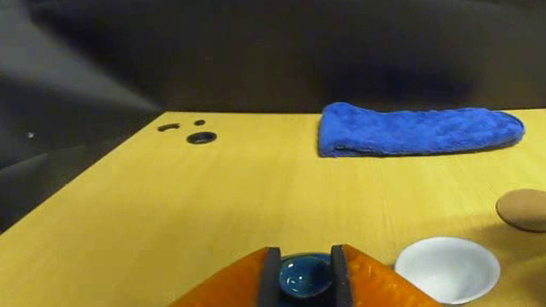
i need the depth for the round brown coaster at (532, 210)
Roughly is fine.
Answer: 32 centimetres
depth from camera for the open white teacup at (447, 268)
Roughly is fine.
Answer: 24 centimetres
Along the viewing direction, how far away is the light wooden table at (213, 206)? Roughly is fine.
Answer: 43 centimetres
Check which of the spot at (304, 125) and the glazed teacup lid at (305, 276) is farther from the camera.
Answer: The spot at (304, 125)
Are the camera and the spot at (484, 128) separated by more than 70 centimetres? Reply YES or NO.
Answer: NO
